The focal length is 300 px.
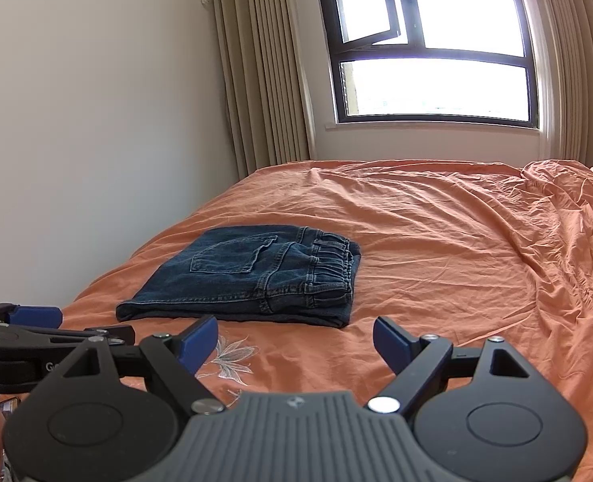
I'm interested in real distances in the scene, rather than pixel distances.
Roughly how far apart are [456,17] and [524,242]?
186.2cm

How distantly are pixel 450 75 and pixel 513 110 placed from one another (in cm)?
51.5

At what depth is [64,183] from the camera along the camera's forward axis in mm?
808

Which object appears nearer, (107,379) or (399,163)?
(107,379)

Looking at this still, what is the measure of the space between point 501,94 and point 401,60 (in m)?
0.743

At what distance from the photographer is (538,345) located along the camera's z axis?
23.0 cm

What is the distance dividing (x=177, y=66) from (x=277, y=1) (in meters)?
0.744

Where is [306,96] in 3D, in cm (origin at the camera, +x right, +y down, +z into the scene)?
(5.8, -86.4, 162.5)

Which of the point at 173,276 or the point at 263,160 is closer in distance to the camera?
the point at 173,276

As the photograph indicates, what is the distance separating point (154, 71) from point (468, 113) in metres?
1.903

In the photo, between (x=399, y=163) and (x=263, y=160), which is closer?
(x=399, y=163)

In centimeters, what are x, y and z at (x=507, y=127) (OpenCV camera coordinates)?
(132.2, -72.3, 141.8)

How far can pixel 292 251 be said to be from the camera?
1.420 feet

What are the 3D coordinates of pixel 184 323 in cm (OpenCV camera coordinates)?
(-14.3, 10.4, 35.0)

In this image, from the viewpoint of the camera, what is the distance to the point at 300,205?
2.476 feet

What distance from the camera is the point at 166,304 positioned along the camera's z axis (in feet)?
1.218

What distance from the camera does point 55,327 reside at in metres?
0.162

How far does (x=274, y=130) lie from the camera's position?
175.9cm

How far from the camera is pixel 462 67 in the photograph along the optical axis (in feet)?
4.929

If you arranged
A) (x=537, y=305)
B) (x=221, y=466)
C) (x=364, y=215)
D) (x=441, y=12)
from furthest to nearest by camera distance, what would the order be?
(x=441, y=12)
(x=364, y=215)
(x=537, y=305)
(x=221, y=466)

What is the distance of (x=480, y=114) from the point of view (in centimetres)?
159.8

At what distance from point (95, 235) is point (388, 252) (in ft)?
3.464

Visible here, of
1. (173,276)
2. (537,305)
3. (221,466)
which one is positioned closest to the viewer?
(221,466)
